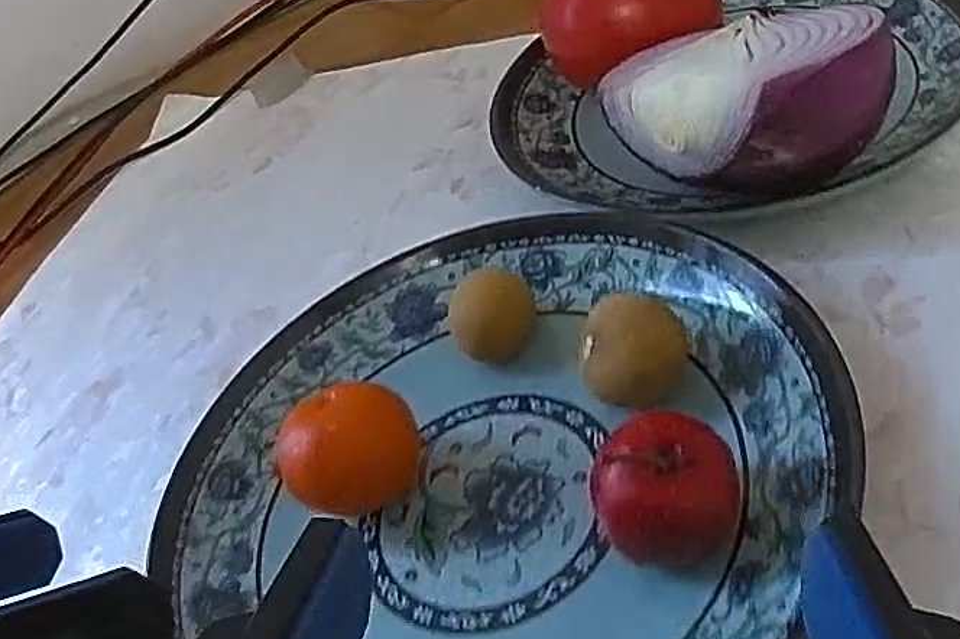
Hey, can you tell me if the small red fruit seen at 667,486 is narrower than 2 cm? Nope
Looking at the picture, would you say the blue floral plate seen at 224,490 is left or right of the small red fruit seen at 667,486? left
